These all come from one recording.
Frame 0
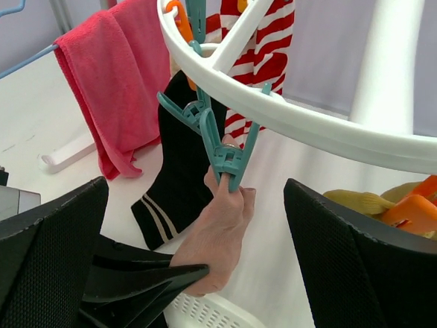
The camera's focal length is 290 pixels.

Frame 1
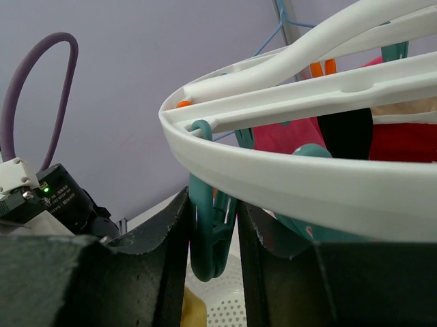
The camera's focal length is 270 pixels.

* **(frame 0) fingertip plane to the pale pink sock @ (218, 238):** 6mm.
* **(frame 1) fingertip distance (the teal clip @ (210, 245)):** 30mm.
